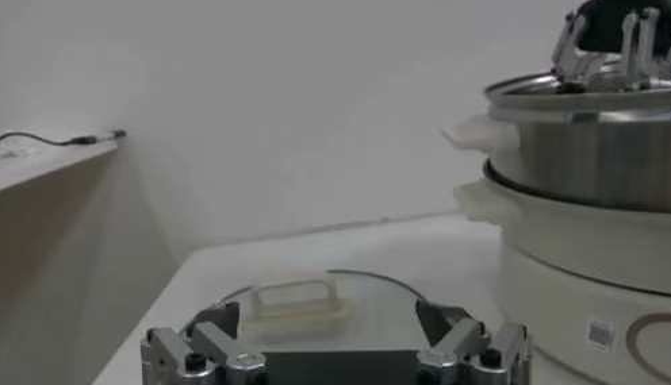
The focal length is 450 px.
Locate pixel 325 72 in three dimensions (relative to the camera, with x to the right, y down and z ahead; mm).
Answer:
(-17, -185, 692)

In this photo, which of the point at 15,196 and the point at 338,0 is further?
the point at 15,196

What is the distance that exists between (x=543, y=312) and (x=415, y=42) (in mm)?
452

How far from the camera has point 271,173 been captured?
2.419 ft

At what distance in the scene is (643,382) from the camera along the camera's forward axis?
12.23 inches

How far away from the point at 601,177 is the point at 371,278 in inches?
12.67

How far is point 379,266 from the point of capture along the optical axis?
602 mm

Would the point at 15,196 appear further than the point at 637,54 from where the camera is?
Yes

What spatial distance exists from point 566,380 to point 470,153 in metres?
0.42

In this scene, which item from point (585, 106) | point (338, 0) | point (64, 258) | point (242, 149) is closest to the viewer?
point (585, 106)

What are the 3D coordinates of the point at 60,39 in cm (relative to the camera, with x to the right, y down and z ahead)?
(-44.0, -24.4, 68.2)

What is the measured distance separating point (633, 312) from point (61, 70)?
0.80 m

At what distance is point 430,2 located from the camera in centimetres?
66.3

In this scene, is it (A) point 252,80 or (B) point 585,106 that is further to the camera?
(A) point 252,80

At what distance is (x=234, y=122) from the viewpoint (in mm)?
715

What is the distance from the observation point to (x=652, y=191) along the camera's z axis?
10.84 inches

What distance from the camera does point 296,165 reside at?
733mm

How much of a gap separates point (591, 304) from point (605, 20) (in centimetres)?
21.7

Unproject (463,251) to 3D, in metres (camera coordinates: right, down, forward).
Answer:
(0.171, 0.080, 0.609)

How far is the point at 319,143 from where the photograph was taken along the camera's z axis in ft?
2.37

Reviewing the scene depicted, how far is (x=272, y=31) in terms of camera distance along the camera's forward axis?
677 mm

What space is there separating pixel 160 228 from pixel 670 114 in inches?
28.24

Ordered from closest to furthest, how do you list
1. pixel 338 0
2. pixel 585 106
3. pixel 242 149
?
pixel 585 106 < pixel 338 0 < pixel 242 149
